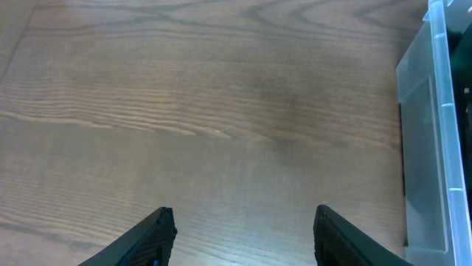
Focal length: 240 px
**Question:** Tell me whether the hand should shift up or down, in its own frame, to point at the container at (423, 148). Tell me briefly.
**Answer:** Shift down.

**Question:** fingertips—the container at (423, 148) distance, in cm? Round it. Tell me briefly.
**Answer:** Around 28 centimetres to the container at (423, 148).

